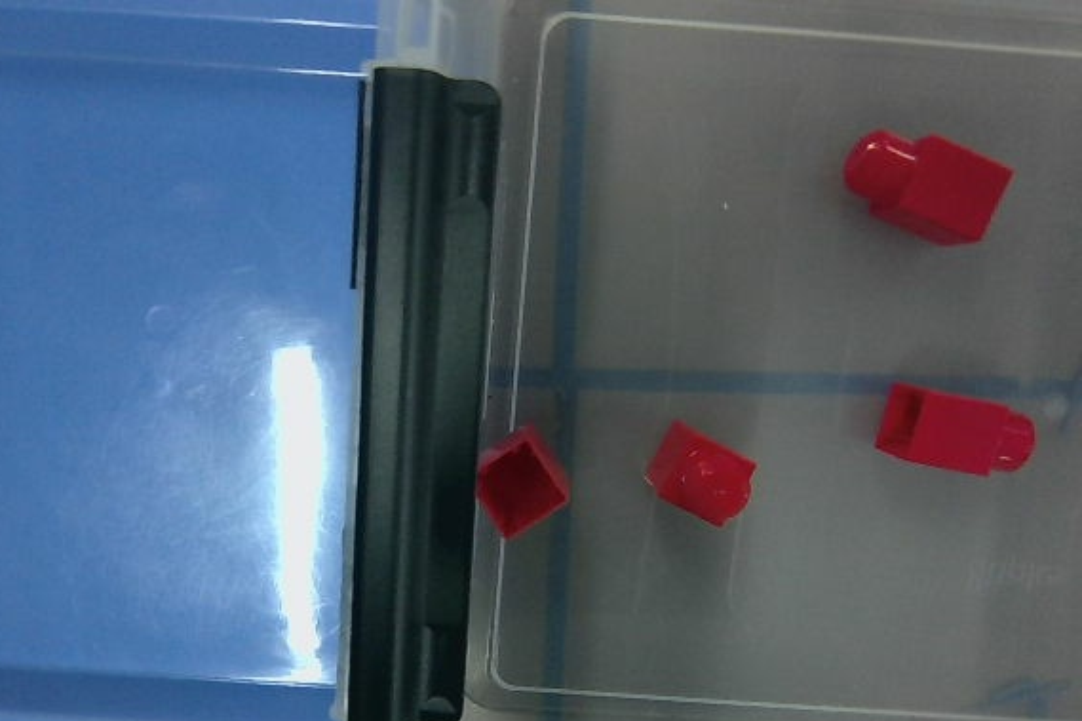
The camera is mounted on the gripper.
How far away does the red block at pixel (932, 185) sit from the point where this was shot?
35.1 centimeters
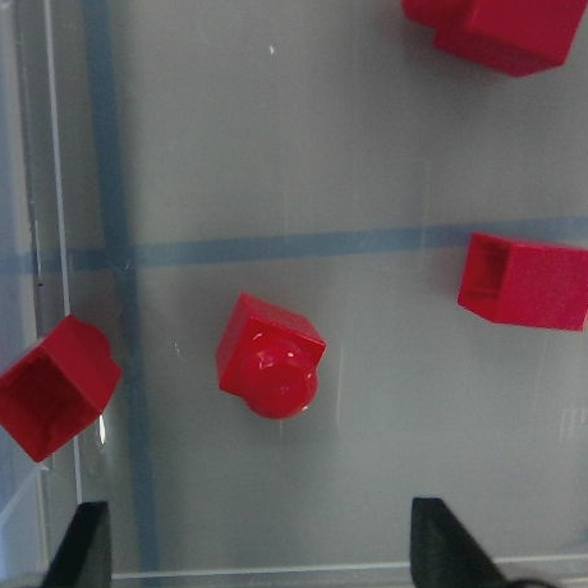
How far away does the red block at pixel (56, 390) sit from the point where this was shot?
20.4 centimeters
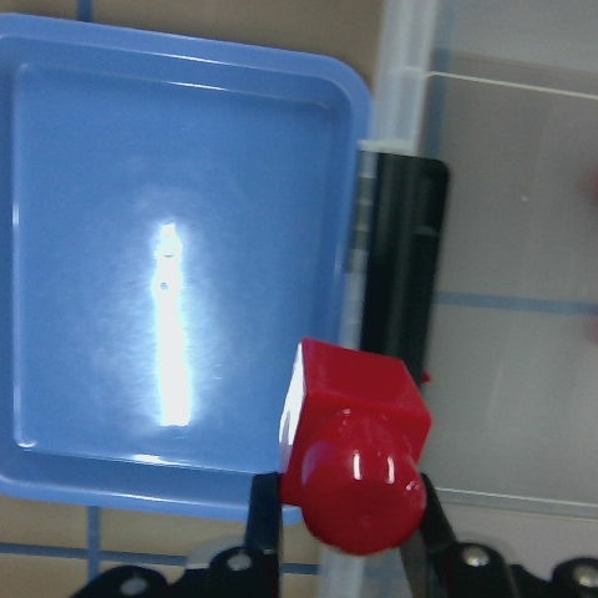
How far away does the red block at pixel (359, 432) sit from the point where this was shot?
13.3 centimeters
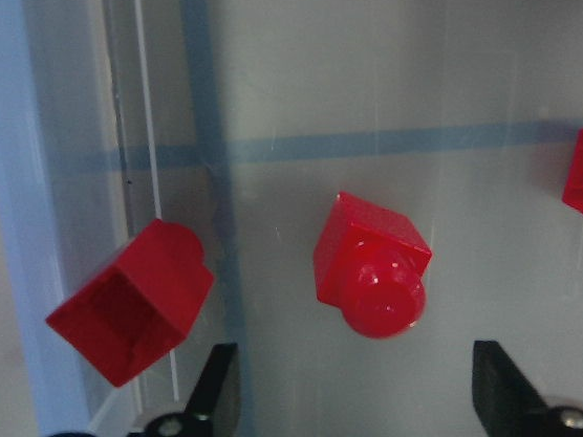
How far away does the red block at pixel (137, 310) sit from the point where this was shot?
15.7 centimeters
